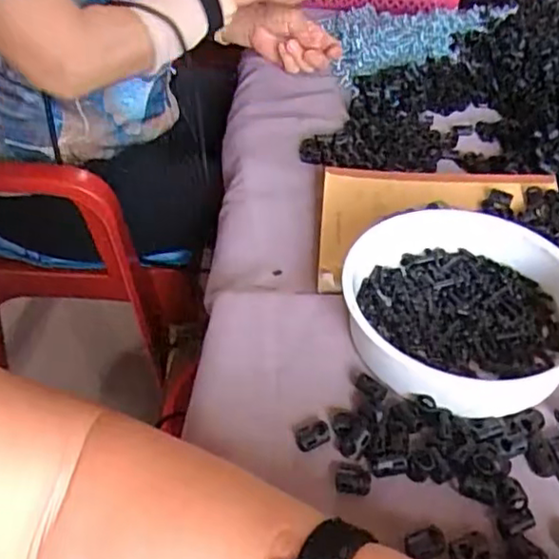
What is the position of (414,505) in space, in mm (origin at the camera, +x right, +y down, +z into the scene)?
(75, 125, 347)

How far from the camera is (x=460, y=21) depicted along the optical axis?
0.710m

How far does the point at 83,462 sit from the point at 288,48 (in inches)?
21.40

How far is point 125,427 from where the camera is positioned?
1.034 feet

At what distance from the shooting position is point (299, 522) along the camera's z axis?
0.278 meters

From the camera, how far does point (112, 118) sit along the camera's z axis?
70.6cm

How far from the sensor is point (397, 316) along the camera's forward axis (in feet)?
1.418

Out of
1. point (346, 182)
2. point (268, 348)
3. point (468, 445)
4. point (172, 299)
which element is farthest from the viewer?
point (172, 299)

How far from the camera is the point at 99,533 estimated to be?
11.42 inches

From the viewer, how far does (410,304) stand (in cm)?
43.9

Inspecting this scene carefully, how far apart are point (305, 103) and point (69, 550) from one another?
52.7cm

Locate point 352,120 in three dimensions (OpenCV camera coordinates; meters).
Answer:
(0.078, -0.170, 0.650)

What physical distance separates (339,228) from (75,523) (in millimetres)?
302

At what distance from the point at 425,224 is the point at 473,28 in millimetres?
358

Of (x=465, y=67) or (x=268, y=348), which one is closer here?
(x=268, y=348)

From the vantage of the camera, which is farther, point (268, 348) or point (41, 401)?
point (268, 348)

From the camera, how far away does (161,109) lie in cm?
76.8

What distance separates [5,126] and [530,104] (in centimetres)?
55.8

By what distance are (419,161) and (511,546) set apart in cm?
37.4

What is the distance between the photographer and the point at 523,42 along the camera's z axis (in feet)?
2.219

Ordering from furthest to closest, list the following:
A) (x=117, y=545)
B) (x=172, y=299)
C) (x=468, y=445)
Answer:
(x=172, y=299), (x=468, y=445), (x=117, y=545)

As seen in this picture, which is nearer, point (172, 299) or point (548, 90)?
point (548, 90)

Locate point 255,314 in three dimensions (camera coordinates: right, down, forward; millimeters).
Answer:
(-17, 25, 450)
